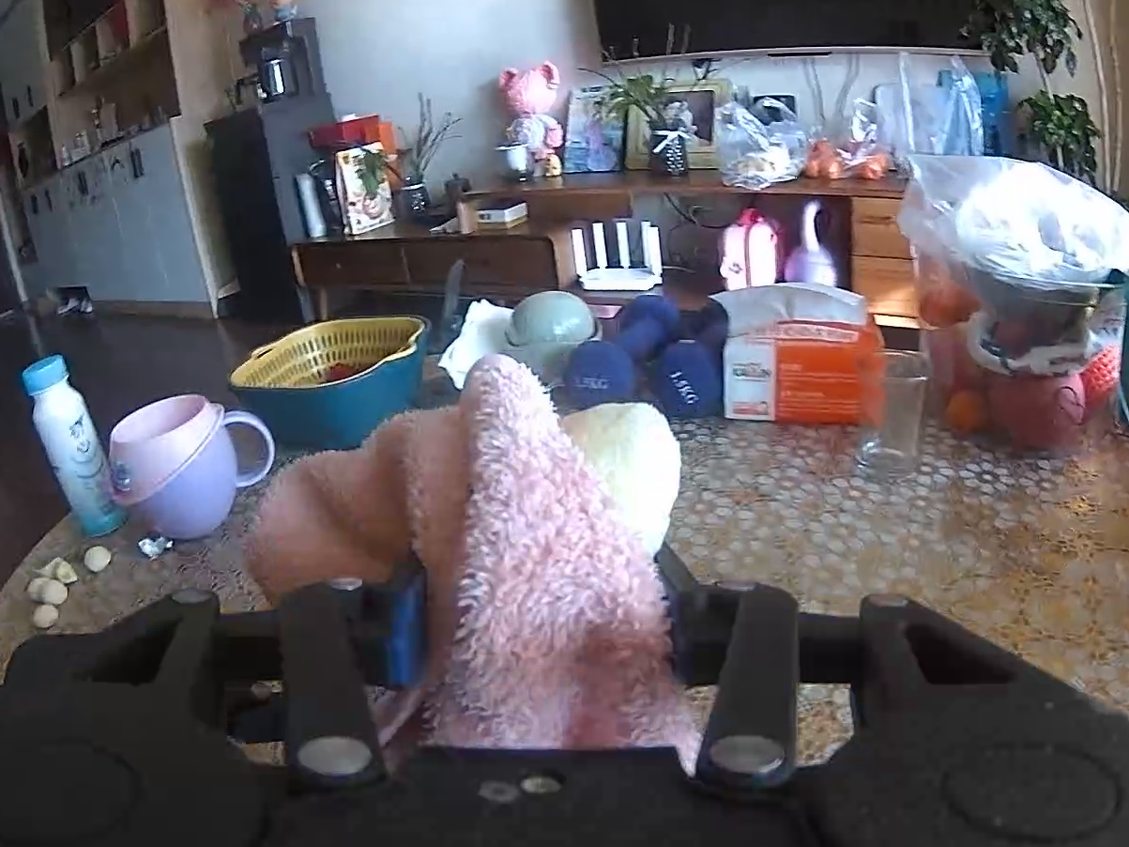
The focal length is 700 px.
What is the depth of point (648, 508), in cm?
12.3
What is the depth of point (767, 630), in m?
0.083
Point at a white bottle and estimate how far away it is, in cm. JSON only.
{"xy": [75, 452], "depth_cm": 48.8}
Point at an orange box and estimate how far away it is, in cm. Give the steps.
Location: (789, 371)
Endpoints: (801, 423), (804, 321)
Size in the image = √((804 − 801)² + (423 − 321)²) = 102 px
Real size ≈ 8.2 cm
Depth = focal length × real size ÷ size in the image = 700 × 8.2 ÷ 102 = 56.3 cm
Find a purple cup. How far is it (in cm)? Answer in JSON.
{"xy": [190, 506], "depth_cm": 47.2}
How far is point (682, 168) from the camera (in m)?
1.882
